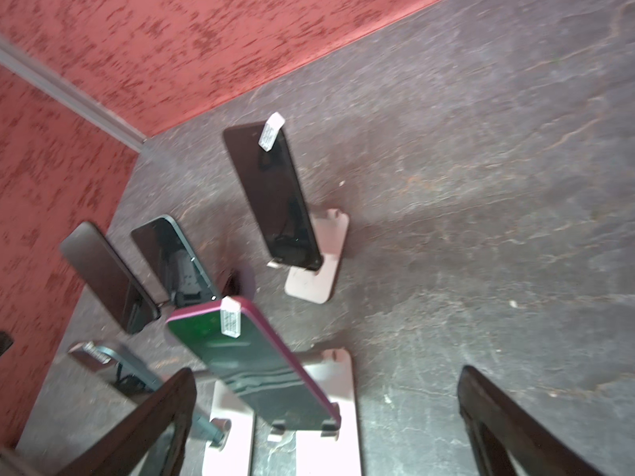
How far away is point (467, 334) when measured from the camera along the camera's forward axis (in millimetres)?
241

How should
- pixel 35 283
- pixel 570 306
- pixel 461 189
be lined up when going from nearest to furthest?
pixel 570 306, pixel 461 189, pixel 35 283

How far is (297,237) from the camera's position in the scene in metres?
0.270

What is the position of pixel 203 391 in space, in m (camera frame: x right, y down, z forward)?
(-0.151, 0.190, 0.362)

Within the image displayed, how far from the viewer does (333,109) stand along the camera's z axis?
43.8cm

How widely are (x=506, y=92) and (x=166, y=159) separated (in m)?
0.707

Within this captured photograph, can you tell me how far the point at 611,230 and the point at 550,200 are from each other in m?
0.047

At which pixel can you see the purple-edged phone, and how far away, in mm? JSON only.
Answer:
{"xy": [259, 363], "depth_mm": 182}

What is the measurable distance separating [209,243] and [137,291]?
138mm

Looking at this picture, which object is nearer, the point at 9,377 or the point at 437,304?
the point at 437,304

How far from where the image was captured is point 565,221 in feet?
0.768

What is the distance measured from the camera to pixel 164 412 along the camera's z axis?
8.1 centimetres

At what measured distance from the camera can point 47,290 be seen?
0.637m

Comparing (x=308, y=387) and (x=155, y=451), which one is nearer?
(x=155, y=451)

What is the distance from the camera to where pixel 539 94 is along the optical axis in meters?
0.284

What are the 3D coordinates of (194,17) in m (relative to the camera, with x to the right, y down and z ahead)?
(-0.231, -0.387, 0.500)

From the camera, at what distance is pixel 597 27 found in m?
0.278
